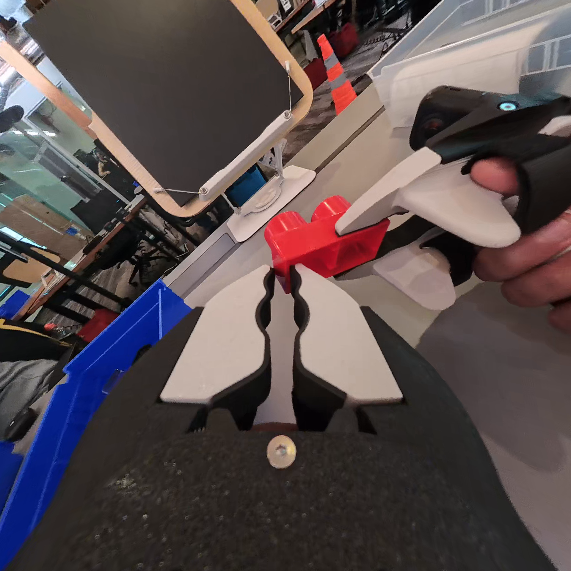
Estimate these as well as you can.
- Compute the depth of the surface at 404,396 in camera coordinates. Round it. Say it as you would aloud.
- Six centimetres
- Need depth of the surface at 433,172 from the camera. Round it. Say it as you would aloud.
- Eleven centimetres
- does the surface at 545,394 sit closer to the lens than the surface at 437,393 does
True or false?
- False
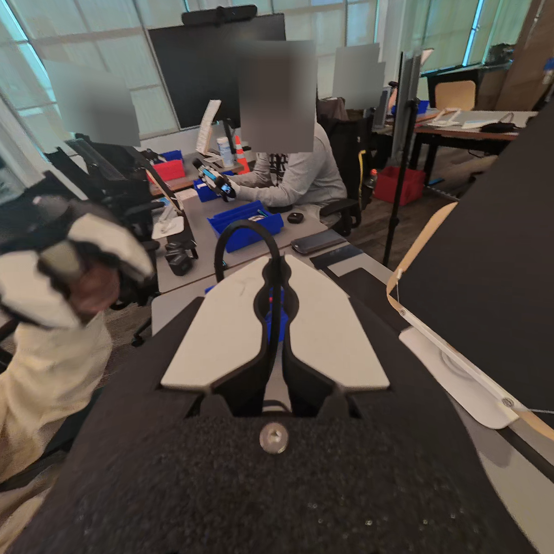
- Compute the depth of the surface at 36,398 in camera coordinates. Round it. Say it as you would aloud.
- Thirty-six centimetres
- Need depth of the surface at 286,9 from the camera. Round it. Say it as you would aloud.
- Four hundred seven centimetres
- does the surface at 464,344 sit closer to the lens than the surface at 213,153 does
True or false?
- True
